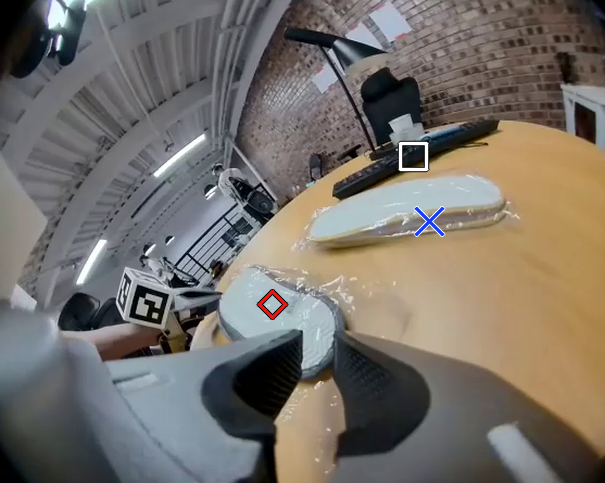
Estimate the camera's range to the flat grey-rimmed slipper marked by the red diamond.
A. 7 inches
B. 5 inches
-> A
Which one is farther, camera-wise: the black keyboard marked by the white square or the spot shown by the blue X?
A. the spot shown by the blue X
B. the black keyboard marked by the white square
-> B
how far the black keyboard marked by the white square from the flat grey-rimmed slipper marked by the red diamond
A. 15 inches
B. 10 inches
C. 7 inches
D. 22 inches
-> A
